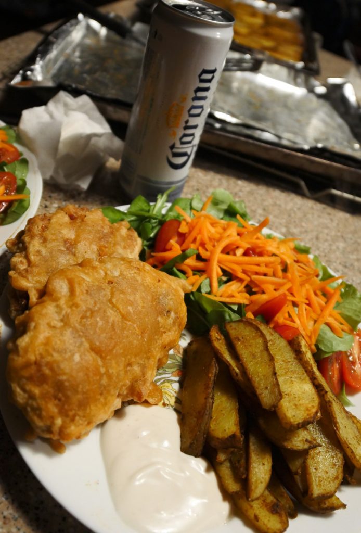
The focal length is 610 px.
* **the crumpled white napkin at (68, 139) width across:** 0.083 m
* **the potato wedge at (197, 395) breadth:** 0.019 m
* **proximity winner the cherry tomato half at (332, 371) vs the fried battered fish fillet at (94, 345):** the fried battered fish fillet
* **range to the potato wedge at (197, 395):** 0.370 m
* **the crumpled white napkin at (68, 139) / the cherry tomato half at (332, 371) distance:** 0.292 m
